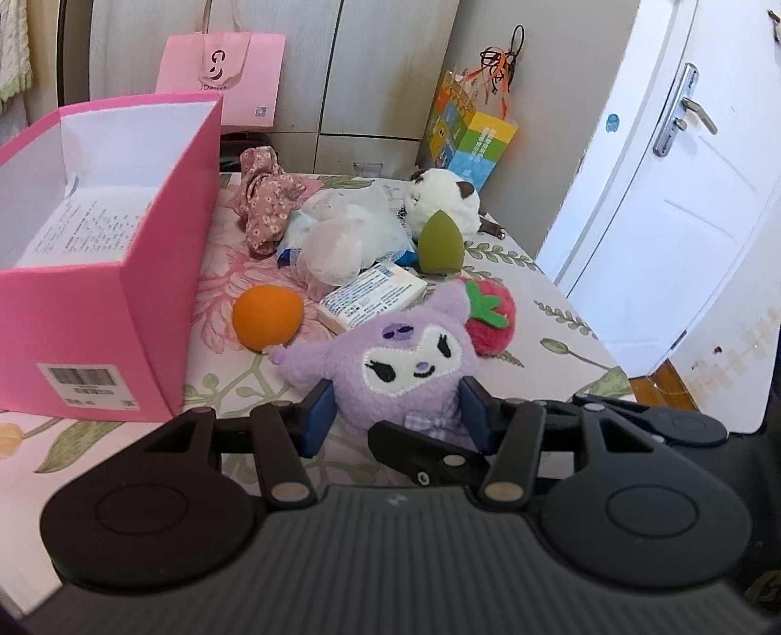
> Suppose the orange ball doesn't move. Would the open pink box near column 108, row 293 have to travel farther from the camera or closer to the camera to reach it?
farther
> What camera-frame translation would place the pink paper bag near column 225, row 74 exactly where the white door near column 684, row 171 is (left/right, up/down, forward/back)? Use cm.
right by 104.7, down by 24.6 and back by 8.6
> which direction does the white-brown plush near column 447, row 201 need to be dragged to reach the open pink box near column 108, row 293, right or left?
left
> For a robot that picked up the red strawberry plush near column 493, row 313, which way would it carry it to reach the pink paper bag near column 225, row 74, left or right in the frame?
left
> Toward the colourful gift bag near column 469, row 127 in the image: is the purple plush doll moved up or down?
up
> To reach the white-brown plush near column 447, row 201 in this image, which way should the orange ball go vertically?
up
